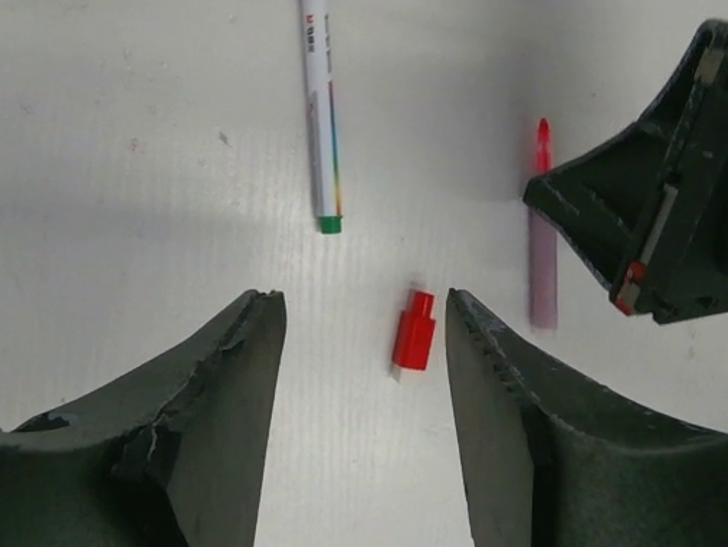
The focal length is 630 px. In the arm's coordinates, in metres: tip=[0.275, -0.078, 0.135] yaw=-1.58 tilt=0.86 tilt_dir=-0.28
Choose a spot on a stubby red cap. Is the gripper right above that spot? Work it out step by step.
Stubby red cap: pixel (416, 326)
Going straight down, the gripper lands at: (278, 247)
Error right in the picture: about 0.059 m
Error up in the picture: about -0.035 m
Picture right, in the arm's axes = (cos(yaw), sin(yaw)) = (cos(-1.58), sin(-1.58)) = (-0.009, -1.000)
Picture up, in the arm's axes = (-sin(yaw), cos(yaw)) = (1.000, -0.009)
Move = error right * picture right + error up * picture up = 0.059 * (-0.009, -1.000) + (-0.035) * (1.000, -0.009) = (-0.036, -0.059) m
Target = tip + move = (0.275, -0.078) + (-0.036, -0.059) = (0.239, -0.137) m
Distance to move = sqrt((-0.036)^2 + (-0.059)^2) = 0.069 m
Lined up (within 0.02 m)? 0.069 >= 0.02, so no
